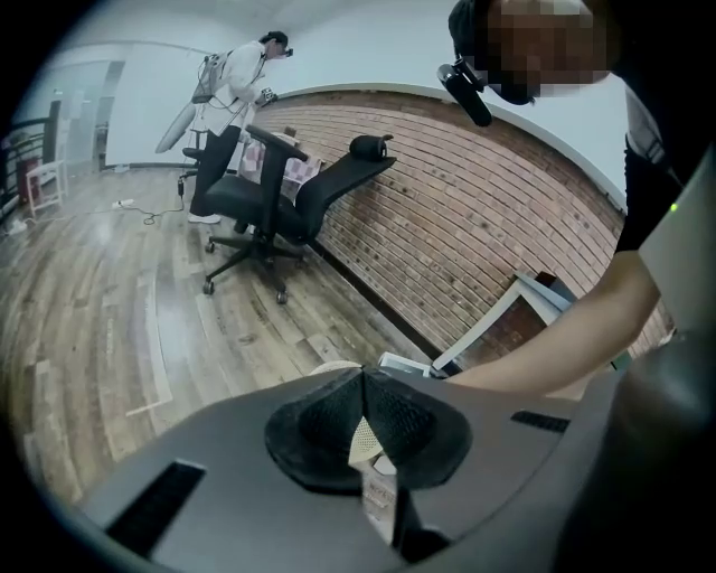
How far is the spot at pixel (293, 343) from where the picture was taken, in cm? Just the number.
73
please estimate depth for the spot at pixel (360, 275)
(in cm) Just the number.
127
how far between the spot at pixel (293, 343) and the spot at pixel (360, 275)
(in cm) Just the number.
71
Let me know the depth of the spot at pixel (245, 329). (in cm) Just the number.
66
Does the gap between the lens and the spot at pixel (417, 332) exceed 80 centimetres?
yep
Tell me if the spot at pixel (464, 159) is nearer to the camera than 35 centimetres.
nope
